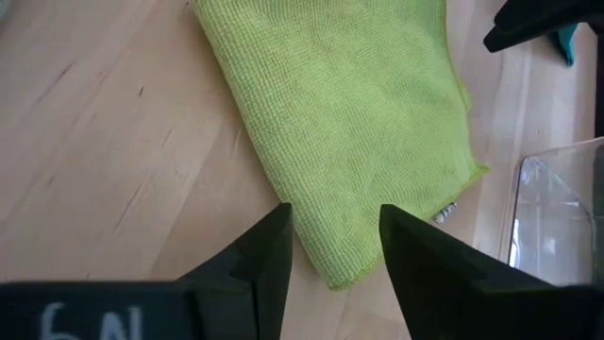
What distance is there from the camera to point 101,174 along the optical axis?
11.0 cm

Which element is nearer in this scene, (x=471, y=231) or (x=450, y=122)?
(x=450, y=122)

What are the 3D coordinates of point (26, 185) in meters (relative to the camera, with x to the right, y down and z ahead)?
(-0.090, 0.004, 0.099)

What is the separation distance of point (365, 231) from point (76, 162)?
0.398ft

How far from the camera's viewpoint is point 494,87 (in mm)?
259

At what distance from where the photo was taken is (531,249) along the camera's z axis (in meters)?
0.257

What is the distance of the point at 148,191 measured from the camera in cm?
11.7

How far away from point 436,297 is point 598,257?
36.9 centimetres

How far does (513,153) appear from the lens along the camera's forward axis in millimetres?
261

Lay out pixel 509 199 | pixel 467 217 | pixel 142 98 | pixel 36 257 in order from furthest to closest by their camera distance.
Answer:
pixel 509 199
pixel 467 217
pixel 142 98
pixel 36 257

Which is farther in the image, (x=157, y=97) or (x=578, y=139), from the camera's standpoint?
(x=578, y=139)

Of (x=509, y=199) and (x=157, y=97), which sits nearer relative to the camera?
(x=157, y=97)

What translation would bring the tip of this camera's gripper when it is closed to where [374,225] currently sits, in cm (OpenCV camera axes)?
(2.6, 0.8, 4.1)

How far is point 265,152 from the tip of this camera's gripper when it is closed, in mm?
44

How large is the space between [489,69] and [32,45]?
300 mm

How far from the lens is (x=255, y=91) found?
129 mm

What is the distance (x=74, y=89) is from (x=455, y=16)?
0.858ft

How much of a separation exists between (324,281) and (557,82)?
13.86 inches

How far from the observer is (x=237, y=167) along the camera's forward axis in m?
0.136

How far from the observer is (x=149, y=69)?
0.123 metres

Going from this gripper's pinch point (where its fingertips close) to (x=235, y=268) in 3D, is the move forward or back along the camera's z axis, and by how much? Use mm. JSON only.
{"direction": "back", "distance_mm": 44}

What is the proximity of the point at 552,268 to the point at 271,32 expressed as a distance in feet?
1.023

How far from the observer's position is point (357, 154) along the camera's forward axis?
0.153 meters

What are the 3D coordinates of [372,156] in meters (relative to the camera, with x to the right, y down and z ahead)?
(0.037, -0.008, 0.158)

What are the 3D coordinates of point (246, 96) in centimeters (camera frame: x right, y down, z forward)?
(-2.3, -3.2, 12.9)

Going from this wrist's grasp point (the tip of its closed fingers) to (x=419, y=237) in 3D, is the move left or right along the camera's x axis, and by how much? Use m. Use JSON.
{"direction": "right", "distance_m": 0.021}

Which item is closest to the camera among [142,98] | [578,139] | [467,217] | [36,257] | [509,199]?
[36,257]
